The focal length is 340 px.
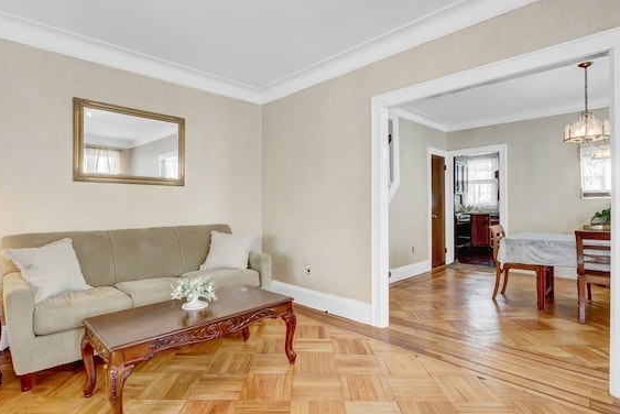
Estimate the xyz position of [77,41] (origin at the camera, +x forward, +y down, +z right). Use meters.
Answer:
(2.98, -1.48, -2.07)

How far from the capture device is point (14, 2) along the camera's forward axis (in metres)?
2.45

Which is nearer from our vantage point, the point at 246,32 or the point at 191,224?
the point at 246,32

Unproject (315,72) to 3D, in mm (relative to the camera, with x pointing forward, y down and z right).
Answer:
(3740, -1486, 57)

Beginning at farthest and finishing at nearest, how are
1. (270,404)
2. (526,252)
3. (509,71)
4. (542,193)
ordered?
(542,193) > (526,252) > (509,71) > (270,404)

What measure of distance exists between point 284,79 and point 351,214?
1809 millimetres

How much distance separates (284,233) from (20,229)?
2.53 m

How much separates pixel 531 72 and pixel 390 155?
2587mm

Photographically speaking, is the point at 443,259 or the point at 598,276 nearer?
the point at 598,276

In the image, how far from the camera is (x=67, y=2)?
8.09ft

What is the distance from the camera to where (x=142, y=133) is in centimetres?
346

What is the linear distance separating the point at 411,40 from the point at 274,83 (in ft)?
5.74

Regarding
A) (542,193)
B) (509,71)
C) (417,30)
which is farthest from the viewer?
(542,193)

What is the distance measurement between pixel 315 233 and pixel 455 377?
1984 mm

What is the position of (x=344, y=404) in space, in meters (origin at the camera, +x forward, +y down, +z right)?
(1.97, 1.15, 0.20)

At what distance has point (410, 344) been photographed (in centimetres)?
282

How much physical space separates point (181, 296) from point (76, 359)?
2.69 ft

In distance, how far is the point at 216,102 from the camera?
4049 mm

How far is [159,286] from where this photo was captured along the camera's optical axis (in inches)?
108

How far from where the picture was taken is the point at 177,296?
224cm

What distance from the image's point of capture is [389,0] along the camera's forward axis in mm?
2519

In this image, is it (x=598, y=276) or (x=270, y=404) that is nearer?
(x=270, y=404)

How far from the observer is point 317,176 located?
3.80 meters
